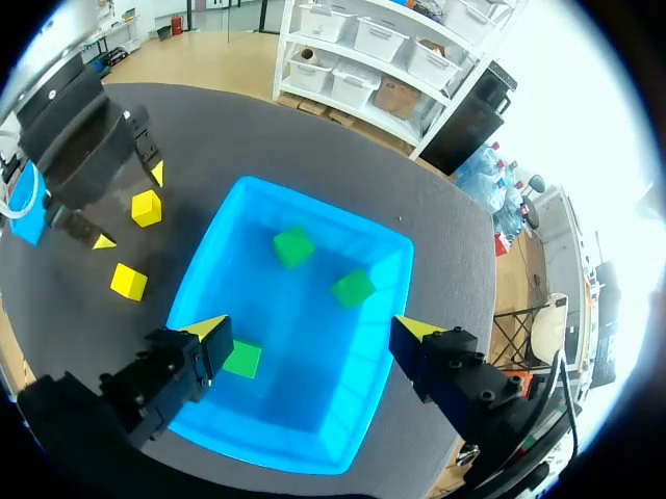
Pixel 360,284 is 38 millimeters above the table.
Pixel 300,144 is 0 millimeters above the table.
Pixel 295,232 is 36 millimeters above the table.
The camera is 230 millimeters above the table.
